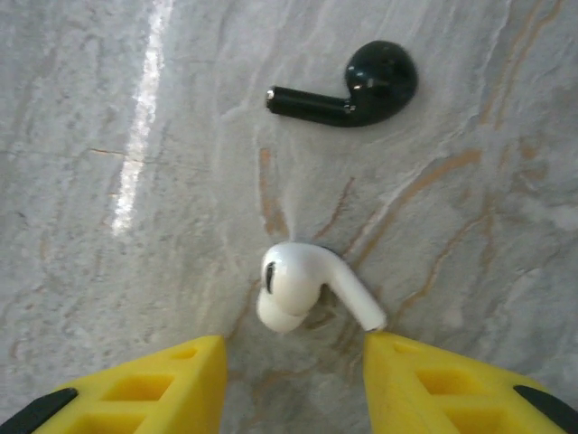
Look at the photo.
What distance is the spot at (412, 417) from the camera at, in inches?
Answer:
approximately 2.3 inches
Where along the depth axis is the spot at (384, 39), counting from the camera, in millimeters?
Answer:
approximately 79 millimeters
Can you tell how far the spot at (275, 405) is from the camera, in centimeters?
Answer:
approximately 10.1 centimeters
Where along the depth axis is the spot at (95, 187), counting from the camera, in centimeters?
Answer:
approximately 9.3 centimeters
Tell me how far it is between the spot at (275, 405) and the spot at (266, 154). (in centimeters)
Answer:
approximately 7.1 centimeters
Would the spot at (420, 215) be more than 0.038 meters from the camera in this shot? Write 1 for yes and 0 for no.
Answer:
1
